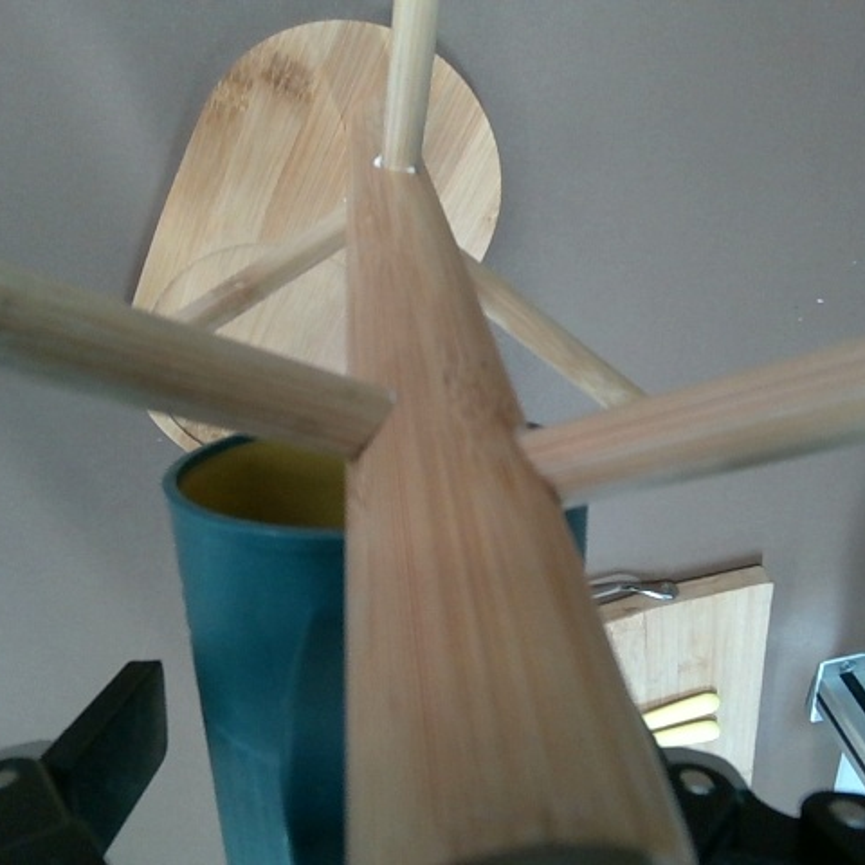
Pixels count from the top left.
Operator: Determine the lateral and vertical displacement of the end effector required to align it with the cup at (256, 633) in the tool frame. Measure in meters.
Robot: left: 0.013 / up: 0.039
